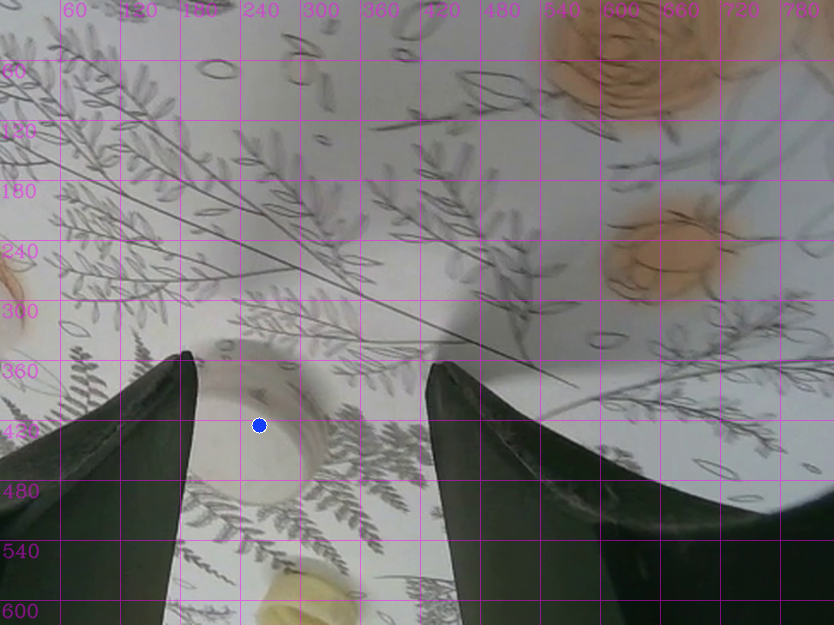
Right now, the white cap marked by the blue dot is 36 mm from the gripper tips.
